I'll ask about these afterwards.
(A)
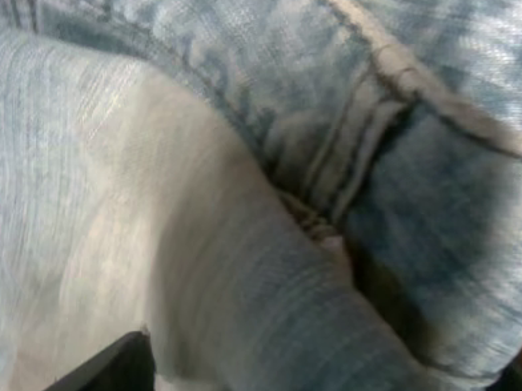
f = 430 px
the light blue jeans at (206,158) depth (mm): 94
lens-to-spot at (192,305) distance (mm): 95
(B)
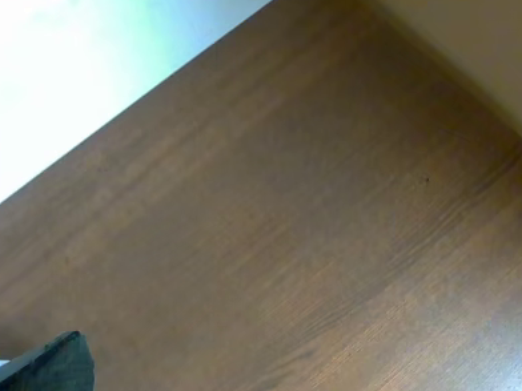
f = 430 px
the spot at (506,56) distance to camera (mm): 473
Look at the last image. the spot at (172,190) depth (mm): 583
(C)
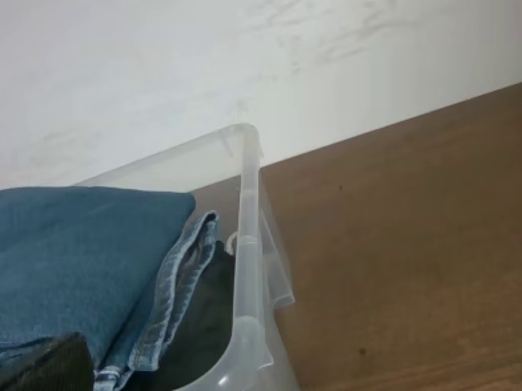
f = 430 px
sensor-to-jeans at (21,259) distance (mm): 302
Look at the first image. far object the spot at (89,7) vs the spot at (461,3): spot at (89,7)
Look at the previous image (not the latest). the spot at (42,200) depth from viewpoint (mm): 612
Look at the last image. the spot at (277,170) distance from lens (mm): 608
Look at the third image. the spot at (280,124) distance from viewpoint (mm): 610
